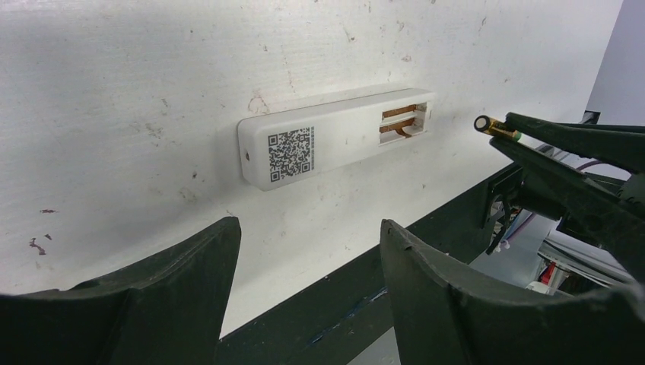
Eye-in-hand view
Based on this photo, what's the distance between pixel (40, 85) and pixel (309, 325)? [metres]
about 0.238 metres
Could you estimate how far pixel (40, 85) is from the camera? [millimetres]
about 117 millimetres
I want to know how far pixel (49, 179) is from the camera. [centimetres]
about 12.9 centimetres
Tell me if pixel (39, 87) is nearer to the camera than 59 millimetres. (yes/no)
no
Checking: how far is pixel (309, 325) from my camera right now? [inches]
about 10.8 inches
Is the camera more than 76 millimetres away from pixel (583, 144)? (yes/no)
yes
